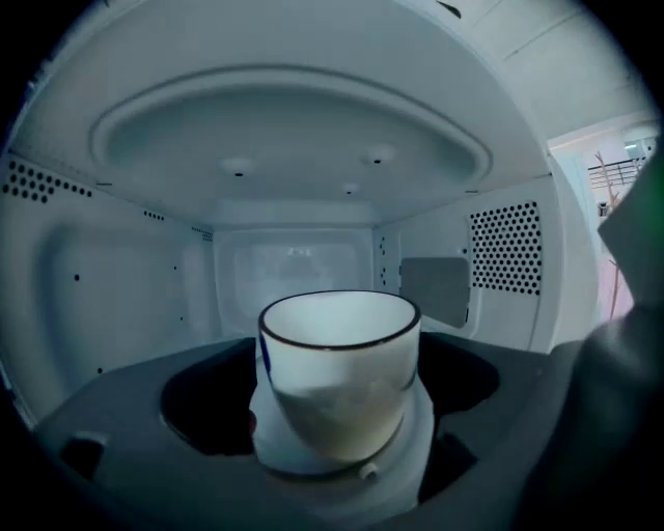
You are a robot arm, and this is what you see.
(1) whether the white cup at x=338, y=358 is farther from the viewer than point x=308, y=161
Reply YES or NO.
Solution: NO.
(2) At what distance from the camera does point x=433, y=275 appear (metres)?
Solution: It's roughly 0.164 m from the lens.
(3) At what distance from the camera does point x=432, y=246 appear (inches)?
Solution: Point x=432, y=246 sits about 6.6 in away.
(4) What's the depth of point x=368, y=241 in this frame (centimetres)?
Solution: 31.0 cm from the camera.
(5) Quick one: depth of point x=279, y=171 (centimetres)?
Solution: Maybe 12.1 cm.
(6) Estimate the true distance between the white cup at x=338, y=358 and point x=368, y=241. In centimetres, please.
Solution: Just about 26.3 cm.
